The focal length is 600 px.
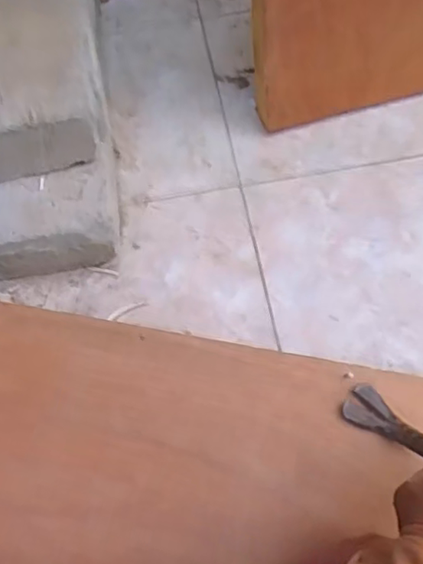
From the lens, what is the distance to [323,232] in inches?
35.95

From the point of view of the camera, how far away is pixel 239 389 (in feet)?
1.99

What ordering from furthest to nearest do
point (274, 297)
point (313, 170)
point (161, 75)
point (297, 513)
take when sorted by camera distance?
point (161, 75) → point (313, 170) → point (274, 297) → point (297, 513)

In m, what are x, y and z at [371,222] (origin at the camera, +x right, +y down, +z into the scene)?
(0.242, -0.090, 0.926)

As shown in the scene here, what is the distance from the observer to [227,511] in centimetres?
59.5

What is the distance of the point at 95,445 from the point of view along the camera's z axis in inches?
23.38

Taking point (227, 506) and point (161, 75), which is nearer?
point (227, 506)

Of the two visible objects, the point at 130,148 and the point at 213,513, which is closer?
the point at 213,513

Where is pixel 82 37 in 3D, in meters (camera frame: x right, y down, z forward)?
(-0.181, -0.342, 0.841)

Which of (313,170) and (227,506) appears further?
(313,170)

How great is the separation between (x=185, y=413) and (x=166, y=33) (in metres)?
0.84

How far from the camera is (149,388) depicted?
602 millimetres

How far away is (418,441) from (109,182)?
0.54 meters

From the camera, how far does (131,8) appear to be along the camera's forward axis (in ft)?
3.97

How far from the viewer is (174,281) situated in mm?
885

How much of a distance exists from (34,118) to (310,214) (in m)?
0.42

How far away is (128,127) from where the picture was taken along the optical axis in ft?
3.41

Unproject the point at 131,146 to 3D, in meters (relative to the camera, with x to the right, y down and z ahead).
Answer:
(-0.135, -0.230, 1.019)

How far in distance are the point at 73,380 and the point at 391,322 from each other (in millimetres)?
447

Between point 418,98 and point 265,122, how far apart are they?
275 mm

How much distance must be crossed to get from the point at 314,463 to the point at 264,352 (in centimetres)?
12.0

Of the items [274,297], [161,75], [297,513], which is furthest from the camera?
[161,75]

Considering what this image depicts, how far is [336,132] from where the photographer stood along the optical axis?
100.8 centimetres
